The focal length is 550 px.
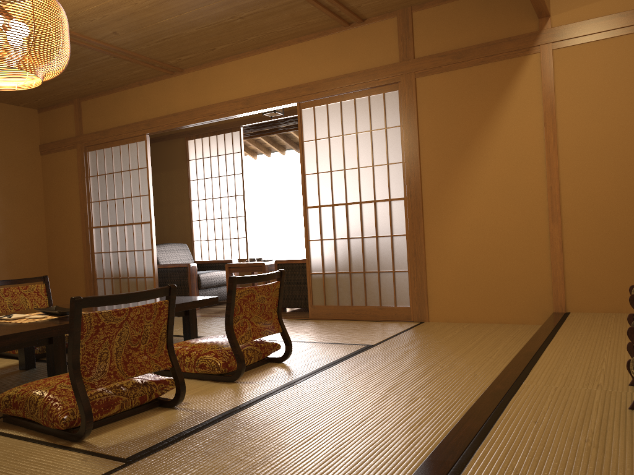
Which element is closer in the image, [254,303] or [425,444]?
[425,444]

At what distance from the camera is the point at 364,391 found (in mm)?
2499

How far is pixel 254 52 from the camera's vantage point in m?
5.09

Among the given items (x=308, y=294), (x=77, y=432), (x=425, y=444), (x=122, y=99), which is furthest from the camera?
(x=122, y=99)

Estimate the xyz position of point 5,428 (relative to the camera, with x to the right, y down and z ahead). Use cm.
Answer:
(-128, 74, 226)

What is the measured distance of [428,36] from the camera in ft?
14.0

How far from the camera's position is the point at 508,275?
13.3 ft

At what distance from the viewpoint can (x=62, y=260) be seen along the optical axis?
661 centimetres

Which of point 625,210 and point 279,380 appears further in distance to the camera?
point 625,210

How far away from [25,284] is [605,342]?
20.2 ft

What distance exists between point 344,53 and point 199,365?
9.84 ft

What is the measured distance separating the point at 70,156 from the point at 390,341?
4.72 meters

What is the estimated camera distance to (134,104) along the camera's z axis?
5904 mm

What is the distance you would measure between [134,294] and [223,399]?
0.67 m

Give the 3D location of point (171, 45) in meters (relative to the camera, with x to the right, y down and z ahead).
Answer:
(-1.29, -1.80, 4.86)

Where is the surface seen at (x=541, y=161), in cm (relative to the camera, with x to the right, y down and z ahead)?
(160, -62, 391)

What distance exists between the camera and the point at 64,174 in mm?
6528

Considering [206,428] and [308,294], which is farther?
[308,294]

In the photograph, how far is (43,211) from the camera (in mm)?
6733

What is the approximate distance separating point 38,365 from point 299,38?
3344 mm

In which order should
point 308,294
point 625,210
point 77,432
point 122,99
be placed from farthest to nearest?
1. point 122,99
2. point 308,294
3. point 625,210
4. point 77,432

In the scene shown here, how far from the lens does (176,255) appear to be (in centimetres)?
678

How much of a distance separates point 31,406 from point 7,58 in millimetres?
1766
